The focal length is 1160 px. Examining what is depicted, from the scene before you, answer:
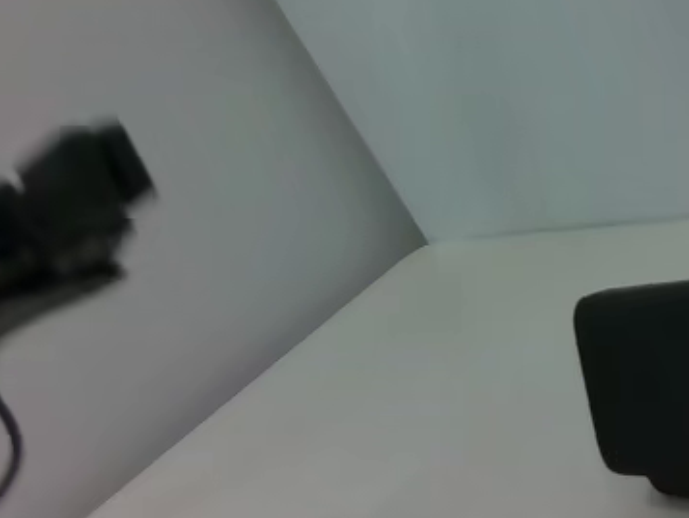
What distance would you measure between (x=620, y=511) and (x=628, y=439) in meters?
0.035

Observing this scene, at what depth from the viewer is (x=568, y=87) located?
26.66 inches

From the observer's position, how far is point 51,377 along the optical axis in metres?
0.837

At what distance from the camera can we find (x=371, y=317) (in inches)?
33.75

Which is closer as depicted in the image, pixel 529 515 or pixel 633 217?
pixel 529 515

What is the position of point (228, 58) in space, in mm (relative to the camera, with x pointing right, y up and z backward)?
(-87, 150, -878)

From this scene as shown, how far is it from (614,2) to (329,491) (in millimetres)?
298

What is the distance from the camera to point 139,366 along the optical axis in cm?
86.1

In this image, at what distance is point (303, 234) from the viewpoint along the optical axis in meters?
0.909

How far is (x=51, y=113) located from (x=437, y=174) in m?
0.274

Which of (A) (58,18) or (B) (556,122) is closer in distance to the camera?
(B) (556,122)

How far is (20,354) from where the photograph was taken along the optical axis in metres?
0.827

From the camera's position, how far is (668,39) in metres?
0.591

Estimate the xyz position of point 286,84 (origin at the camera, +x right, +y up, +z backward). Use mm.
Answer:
(-45, 134, -898)

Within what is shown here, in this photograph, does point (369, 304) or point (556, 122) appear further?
point (369, 304)

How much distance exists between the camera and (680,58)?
0.593 m

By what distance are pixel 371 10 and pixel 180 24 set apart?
0.517 feet

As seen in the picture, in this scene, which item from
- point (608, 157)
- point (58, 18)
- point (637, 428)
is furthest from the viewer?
point (58, 18)

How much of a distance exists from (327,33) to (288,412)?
0.275 meters

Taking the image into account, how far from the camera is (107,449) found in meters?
0.854

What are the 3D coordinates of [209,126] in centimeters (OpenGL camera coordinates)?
(-10.0, 9.8, -87.5)

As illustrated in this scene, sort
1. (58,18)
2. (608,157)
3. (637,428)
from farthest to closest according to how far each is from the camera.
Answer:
(58,18) > (608,157) > (637,428)

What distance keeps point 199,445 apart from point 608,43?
393 millimetres
